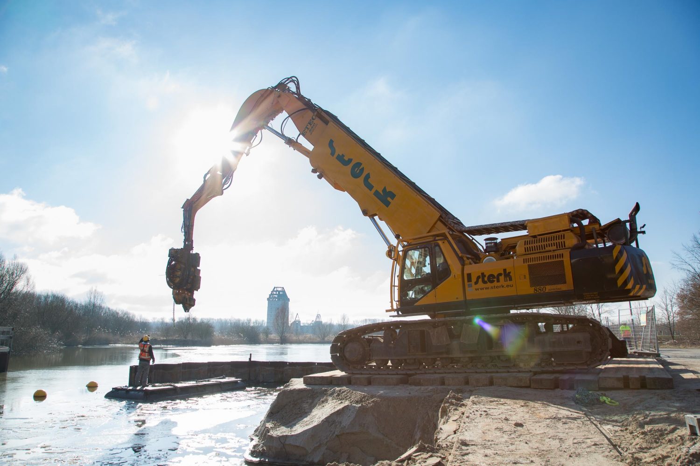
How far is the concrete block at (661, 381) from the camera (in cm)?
593.8
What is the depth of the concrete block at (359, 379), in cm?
788.7
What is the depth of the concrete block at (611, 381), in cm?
616.4
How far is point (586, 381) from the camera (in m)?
6.254
